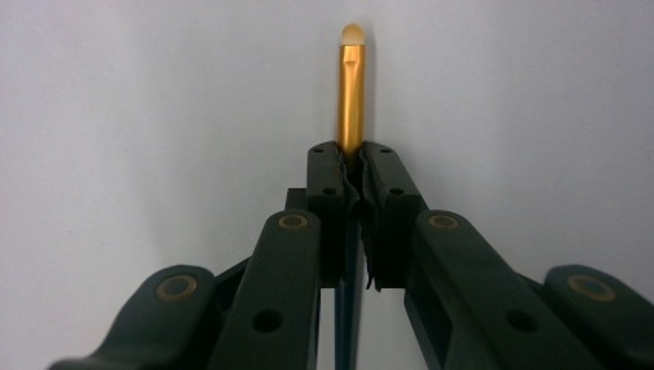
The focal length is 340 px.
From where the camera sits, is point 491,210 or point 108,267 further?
point 108,267

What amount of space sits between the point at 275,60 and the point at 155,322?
0.258ft

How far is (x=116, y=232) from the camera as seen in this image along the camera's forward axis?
12.6 cm

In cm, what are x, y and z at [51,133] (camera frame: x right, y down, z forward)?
(-9.9, -1.9, 11.9)

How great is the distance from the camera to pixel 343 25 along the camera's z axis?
9.7cm

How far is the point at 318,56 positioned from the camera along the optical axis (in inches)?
3.93

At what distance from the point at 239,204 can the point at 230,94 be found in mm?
37

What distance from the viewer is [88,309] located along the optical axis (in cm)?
13.8

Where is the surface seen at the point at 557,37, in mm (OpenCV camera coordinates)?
(63, -40, 90)

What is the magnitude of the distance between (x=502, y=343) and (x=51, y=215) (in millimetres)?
155

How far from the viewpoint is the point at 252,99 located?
0.106 m

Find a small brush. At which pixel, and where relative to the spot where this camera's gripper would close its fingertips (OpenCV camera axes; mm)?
[352,85], offset (3, -25, -9)

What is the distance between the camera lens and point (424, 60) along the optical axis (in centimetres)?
9.6

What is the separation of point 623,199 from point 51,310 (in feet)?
0.708

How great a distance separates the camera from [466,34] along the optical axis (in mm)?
93

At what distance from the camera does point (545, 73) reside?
0.093 m

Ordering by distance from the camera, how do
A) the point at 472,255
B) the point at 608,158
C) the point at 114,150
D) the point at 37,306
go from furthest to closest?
the point at 37,306 > the point at 114,150 > the point at 608,158 > the point at 472,255

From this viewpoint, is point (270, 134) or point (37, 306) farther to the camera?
point (37, 306)
